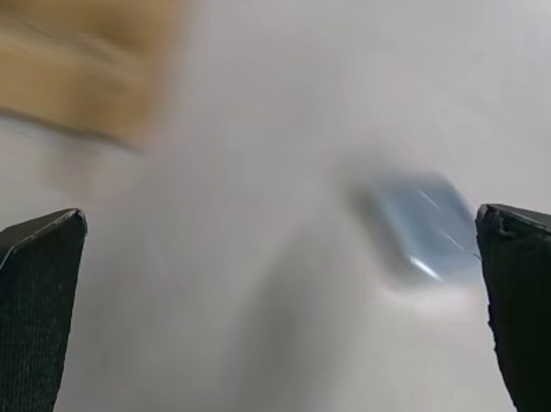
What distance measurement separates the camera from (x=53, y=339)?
0.268 feet

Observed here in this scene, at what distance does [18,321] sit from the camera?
6.9cm

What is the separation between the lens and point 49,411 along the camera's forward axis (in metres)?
0.079

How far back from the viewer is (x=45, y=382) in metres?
0.078

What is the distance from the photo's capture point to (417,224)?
0.733 ft

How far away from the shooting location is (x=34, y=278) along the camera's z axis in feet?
0.245

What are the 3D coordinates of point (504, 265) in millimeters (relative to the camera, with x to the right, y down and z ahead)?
(37, 10, 93)

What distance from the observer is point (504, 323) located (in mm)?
93

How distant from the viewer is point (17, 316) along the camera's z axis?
0.226 ft

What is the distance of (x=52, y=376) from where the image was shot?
8.1 centimetres
